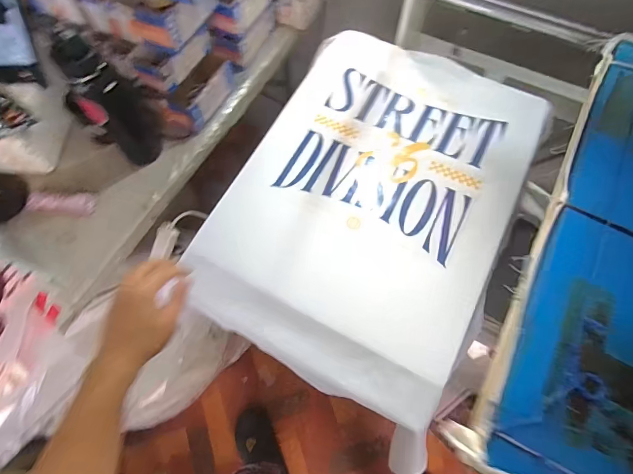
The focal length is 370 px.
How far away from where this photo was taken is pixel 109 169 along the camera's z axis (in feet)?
2.522

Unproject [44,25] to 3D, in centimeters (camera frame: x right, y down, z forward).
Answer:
(-52.3, -40.6, 67.8)

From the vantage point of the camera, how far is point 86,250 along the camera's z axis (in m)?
0.674

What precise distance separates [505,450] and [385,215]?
32.5cm

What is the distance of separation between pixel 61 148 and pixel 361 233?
0.673m

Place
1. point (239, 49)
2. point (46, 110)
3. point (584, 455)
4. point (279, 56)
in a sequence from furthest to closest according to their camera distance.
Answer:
point (279, 56)
point (239, 49)
point (46, 110)
point (584, 455)

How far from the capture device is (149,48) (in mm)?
656

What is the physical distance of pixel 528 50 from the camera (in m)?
0.794

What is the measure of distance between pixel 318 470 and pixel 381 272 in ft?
3.232

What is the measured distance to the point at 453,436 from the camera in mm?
348

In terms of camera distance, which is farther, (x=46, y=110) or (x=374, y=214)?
(x=46, y=110)

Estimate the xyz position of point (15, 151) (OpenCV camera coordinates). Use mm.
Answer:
(-571, -163, 667)

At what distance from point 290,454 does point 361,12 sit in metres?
1.358

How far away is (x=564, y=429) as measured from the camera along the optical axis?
0.341 metres

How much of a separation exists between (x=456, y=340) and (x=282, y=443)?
3.307 ft

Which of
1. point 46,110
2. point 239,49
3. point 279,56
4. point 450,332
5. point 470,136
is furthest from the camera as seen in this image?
point 279,56

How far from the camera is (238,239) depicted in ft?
1.796

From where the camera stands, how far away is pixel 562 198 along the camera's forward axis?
0.441 m

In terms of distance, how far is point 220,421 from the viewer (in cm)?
129.7

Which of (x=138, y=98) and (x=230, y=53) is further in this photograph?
(x=230, y=53)

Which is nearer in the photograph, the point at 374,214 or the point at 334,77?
the point at 374,214

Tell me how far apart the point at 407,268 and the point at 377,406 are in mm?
190

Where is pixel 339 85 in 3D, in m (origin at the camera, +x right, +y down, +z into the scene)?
(0.041, -0.275, 0.667)
